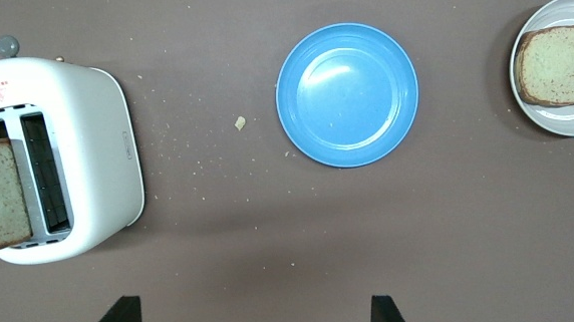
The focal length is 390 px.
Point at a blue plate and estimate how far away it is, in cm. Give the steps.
Location: (347, 93)
Endpoints: (296, 146), (398, 44)
Apparent span = sqrt((398 - 296)**2 + (146 - 44)**2) = 144 px
Actual span ~ 19.9 cm
Distance = focal length * actual span / apparent span = 390 * 19.9 / 144 = 53.9 cm
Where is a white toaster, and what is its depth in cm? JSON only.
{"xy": [94, 153], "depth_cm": 43.1}
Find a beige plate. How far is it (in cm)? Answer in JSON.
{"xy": [560, 120], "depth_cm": 56.5}
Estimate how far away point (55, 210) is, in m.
0.428
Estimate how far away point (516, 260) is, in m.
0.593
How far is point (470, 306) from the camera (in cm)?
60.0
